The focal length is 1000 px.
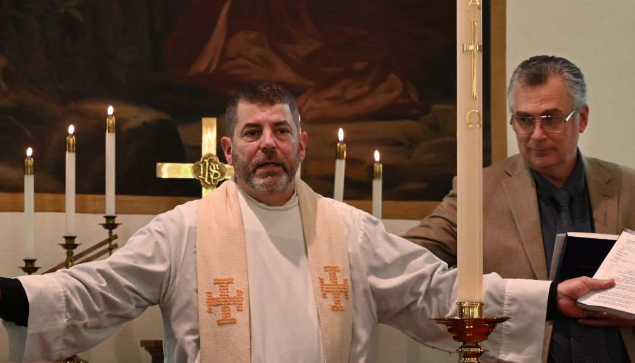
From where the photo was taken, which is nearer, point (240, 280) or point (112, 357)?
point (240, 280)

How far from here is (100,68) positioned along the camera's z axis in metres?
5.28

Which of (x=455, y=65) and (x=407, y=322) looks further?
(x=455, y=65)

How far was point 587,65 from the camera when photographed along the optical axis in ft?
19.4

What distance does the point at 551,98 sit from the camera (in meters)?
4.36

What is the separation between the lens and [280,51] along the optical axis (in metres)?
5.55

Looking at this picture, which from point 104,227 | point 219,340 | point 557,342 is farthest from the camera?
point 104,227

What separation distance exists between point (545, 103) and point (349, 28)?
1636 millimetres

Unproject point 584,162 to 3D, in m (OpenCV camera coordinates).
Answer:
(1.18, -0.09, 4.46)

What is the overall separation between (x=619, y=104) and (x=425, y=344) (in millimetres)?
2746

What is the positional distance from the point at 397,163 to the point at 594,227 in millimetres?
1543

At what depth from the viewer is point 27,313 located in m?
3.24

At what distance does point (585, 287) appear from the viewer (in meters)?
3.47

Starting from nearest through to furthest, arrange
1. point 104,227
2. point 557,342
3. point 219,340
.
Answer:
1. point 219,340
2. point 557,342
3. point 104,227

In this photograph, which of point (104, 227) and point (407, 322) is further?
point (104, 227)

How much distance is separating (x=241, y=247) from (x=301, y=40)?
2.11 m

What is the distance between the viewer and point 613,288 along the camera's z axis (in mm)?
3509

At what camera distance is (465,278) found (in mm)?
2407

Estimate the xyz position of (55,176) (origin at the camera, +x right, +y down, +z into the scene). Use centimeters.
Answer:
(-135, -3, 513)

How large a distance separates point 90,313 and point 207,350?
0.43 m

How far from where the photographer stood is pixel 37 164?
5.10 m

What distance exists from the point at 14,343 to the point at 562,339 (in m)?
2.18

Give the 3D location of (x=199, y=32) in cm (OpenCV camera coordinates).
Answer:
(-65, -81, 543)
